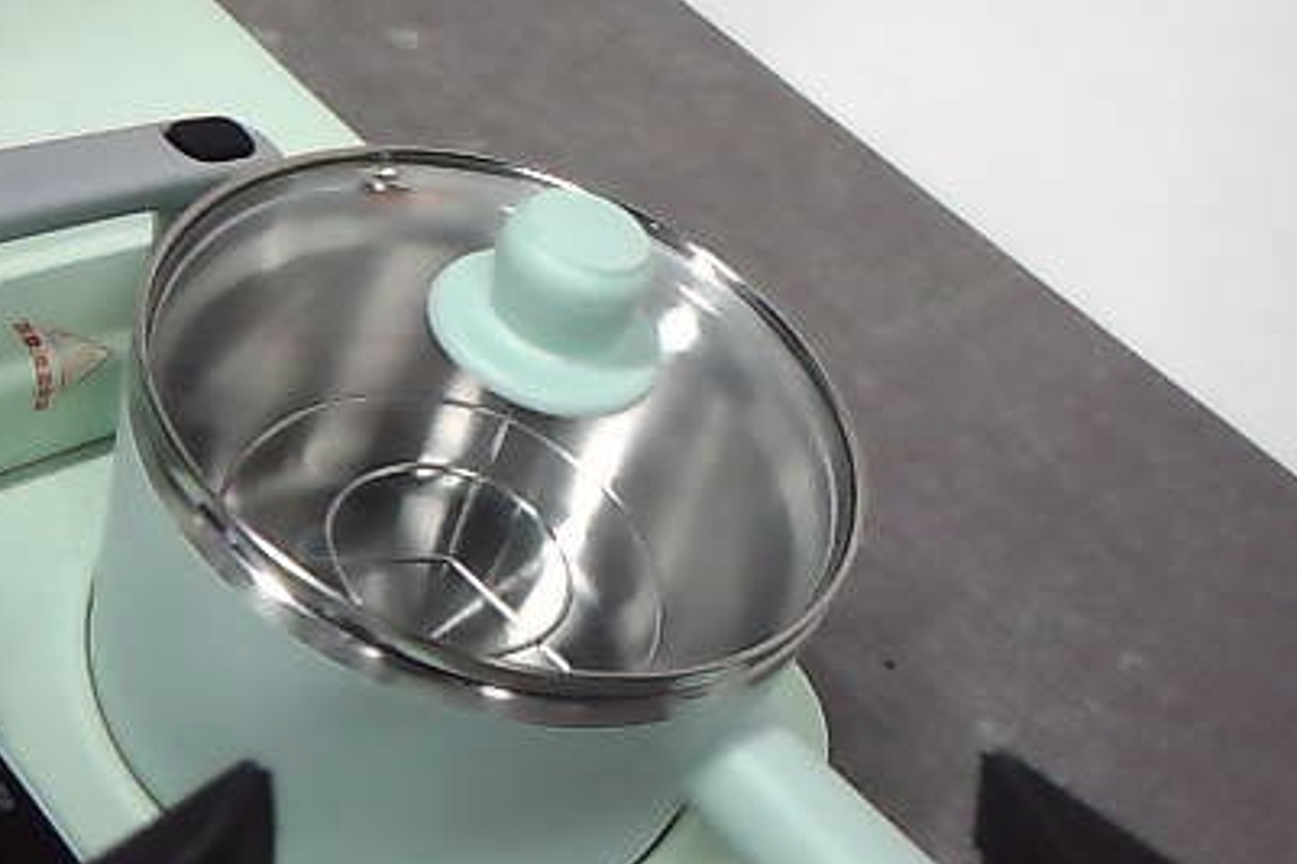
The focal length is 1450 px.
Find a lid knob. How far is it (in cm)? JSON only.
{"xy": [538, 315], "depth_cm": 27.8}
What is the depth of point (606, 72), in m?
0.724
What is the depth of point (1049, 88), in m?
0.701
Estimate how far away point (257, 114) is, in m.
0.441
